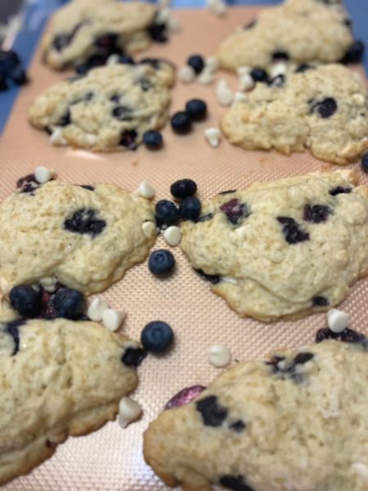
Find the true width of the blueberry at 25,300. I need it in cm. Around 1.3 cm.
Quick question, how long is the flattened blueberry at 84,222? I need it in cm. Around 1.8 cm.
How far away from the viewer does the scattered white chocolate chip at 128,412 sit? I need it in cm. Around 30.8 cm.
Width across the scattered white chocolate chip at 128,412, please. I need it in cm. Around 0.9 cm.
